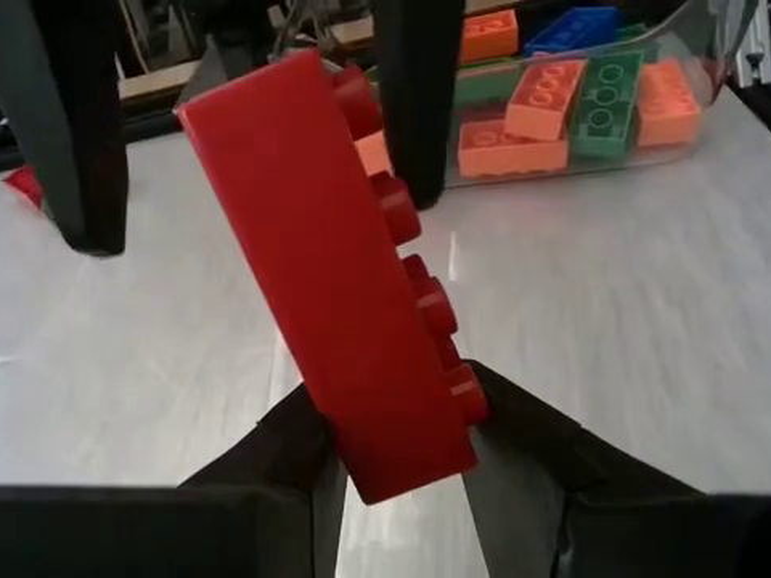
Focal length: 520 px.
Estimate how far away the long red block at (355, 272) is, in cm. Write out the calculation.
Real size ≈ 6.7 cm
Edge pixels: (260, 70), (452, 476)
Apparent size = √((452 - 260)² + (476 - 70)²) = 449 px
Depth = focal length · real size / apparent size = 520 · 6.7 / 449 = 7.8 cm
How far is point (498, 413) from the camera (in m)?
0.08
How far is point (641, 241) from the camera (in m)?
0.28
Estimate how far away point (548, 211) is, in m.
0.31
